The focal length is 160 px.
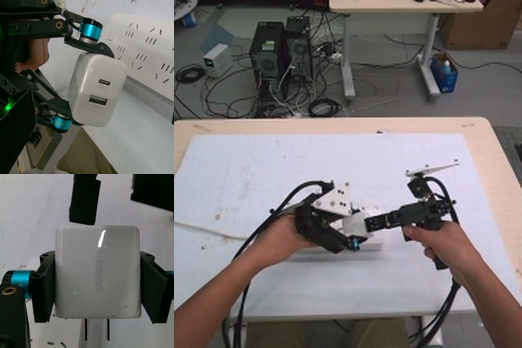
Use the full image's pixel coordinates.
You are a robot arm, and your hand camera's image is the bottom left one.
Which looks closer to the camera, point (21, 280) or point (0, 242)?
point (21, 280)

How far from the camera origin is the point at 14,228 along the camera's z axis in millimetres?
291

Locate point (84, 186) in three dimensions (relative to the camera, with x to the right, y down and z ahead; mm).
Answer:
(-2, -62, 131)

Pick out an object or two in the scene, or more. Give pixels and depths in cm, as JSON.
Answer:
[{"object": "white UGREEN charger", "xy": [95, 272], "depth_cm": 7.6}]

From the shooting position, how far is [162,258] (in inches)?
9.41

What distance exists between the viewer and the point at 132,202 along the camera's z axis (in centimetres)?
29.8

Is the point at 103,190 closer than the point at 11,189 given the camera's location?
Yes

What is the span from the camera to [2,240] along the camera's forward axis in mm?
279

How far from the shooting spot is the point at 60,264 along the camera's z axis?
7.7cm

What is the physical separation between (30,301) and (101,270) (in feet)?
0.490

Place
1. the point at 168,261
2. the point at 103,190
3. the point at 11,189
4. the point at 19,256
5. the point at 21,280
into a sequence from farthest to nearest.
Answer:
the point at 11,189 → the point at 103,190 → the point at 19,256 → the point at 168,261 → the point at 21,280

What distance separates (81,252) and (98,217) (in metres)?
0.223

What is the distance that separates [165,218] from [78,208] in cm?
20.0

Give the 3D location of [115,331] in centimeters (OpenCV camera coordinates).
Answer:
(3.5, 8.8, 19.6)

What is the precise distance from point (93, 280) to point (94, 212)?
0.082 meters

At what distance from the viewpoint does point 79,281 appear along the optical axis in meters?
0.076

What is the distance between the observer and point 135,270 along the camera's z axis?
77mm

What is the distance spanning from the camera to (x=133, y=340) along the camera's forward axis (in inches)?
7.47
